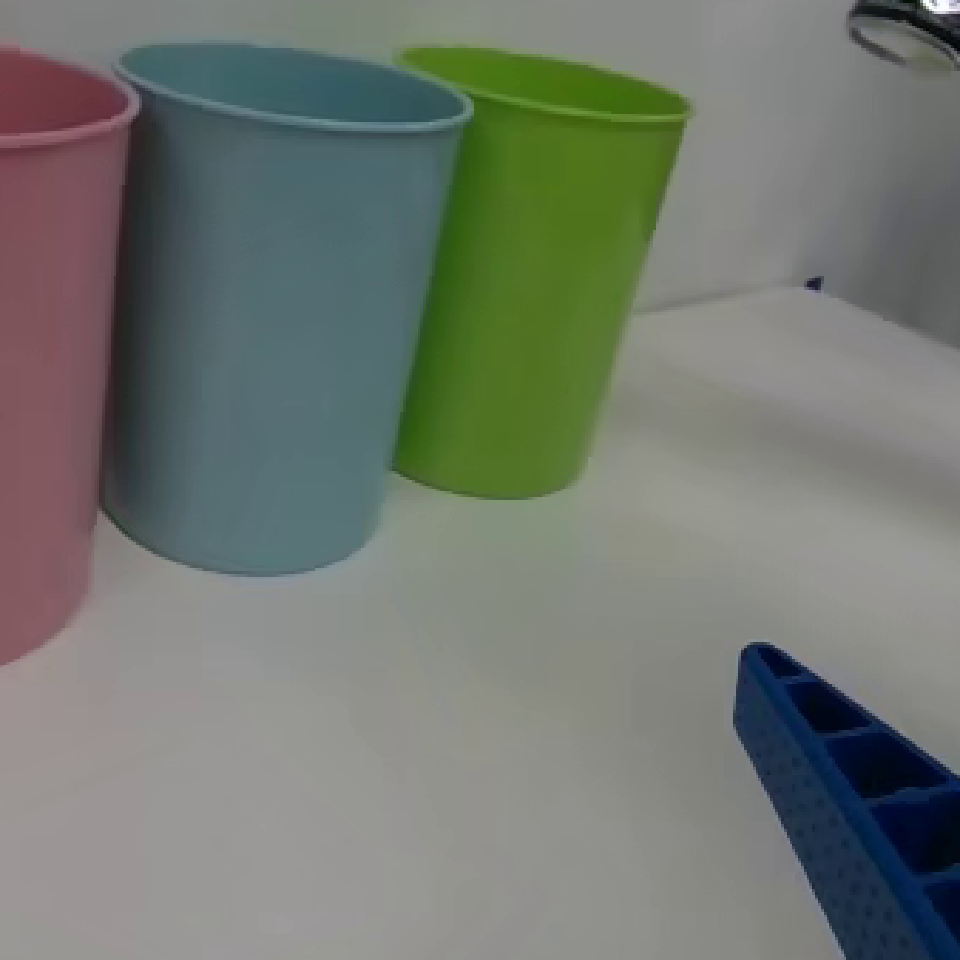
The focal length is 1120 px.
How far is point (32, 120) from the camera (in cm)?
49.0
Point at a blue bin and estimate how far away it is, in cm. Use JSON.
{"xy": [279, 257], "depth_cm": 46.5}
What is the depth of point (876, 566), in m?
0.594
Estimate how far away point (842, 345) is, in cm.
91.5
